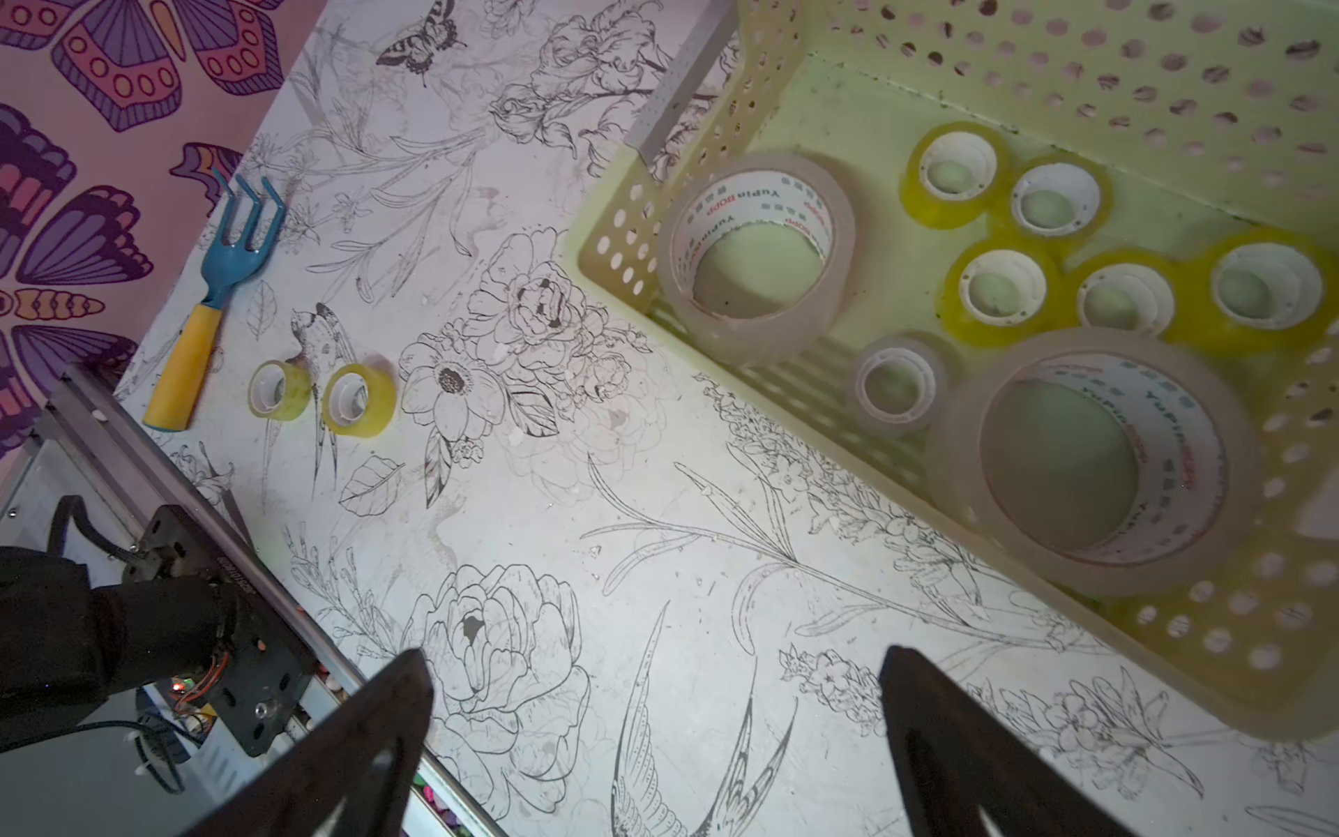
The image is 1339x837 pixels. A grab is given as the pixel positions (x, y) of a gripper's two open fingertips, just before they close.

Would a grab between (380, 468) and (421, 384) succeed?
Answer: No

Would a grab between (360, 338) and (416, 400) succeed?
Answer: No

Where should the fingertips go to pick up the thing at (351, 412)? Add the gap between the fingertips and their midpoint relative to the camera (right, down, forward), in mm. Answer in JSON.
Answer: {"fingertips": [[351, 452], [376, 354]], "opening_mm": 69, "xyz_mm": [-214, -6, 344]}

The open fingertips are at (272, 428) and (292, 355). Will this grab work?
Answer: Yes

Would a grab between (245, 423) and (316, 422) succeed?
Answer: No

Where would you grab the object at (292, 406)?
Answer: [[274, 434], [296, 351]]

